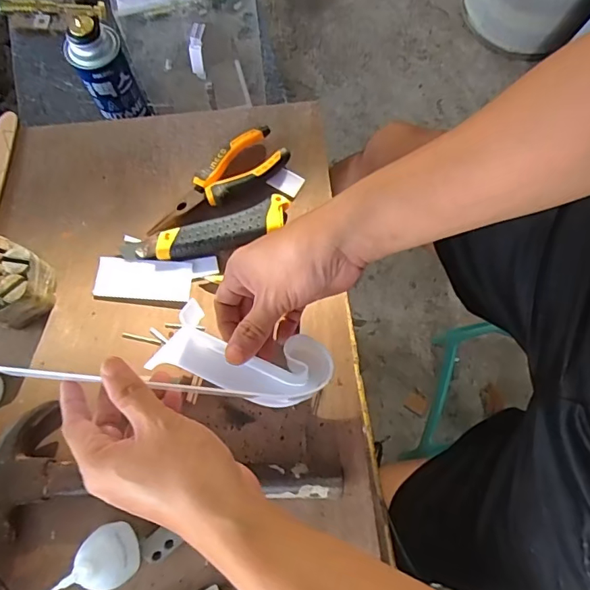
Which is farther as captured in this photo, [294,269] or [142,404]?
[294,269]

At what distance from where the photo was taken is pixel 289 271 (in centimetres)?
34.4

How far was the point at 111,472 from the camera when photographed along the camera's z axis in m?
0.287

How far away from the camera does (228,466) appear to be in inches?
11.38

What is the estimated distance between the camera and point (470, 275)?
1.763ft

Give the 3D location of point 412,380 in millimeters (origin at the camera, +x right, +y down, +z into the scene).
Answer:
(291, 212, 1199)

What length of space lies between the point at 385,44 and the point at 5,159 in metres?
1.258

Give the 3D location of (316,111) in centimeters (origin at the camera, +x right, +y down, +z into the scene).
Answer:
(2.4, -19.8, 52.2)

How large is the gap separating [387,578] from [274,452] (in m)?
0.174

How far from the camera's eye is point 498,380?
118.5 cm

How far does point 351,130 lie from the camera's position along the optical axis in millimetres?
1378

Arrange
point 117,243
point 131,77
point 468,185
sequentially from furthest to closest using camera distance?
point 131,77 > point 117,243 > point 468,185

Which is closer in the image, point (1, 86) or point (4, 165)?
point (4, 165)

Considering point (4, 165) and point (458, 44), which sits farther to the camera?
point (458, 44)

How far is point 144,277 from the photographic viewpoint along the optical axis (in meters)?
0.468

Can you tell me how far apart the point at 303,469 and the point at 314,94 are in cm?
124.8

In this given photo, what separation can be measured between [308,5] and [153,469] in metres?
1.592

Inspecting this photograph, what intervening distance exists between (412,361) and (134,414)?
0.992m

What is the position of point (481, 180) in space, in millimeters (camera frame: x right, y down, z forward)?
(127, -78, 329)

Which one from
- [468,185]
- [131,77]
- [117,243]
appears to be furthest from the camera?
[131,77]

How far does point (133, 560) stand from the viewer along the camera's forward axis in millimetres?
383

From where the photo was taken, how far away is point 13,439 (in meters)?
0.401

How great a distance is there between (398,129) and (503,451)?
39.1 cm
